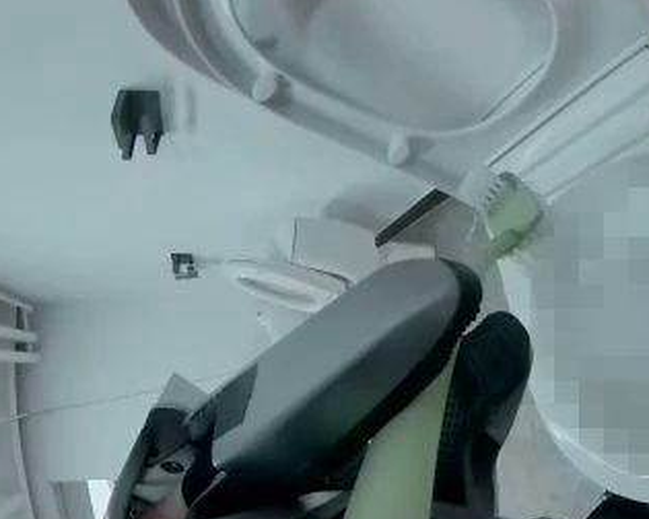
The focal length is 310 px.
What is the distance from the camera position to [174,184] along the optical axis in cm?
123.4

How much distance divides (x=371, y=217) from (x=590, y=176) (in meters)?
1.204

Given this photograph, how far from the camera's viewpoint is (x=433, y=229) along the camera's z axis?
1.455m

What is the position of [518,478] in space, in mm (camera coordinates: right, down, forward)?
(643, 706, 739)

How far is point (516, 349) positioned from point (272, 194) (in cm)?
133.5

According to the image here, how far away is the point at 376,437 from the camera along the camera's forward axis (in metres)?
0.071

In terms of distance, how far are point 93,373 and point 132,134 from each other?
2895 mm

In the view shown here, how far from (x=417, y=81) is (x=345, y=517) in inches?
19.26

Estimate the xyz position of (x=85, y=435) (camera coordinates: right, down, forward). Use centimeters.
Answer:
(-247.3, 158.1, 243.9)

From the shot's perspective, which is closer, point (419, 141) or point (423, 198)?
point (419, 141)

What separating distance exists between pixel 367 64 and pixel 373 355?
1.463 feet

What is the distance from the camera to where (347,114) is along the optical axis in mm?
427

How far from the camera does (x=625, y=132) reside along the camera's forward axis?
288 mm

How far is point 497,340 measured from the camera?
8.9cm

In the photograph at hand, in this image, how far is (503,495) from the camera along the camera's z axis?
0.771 metres

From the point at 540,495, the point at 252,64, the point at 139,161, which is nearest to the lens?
the point at 252,64

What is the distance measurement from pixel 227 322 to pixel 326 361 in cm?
319.2

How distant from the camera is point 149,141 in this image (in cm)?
85.9

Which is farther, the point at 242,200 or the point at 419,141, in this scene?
the point at 242,200

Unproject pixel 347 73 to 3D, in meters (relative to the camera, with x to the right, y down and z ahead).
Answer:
(0.026, -0.263, 0.428)

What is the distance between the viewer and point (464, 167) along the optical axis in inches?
19.28

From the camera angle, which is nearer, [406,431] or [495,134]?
[406,431]

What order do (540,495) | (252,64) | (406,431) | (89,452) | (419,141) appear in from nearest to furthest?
1. (406,431)
2. (252,64)
3. (419,141)
4. (540,495)
5. (89,452)
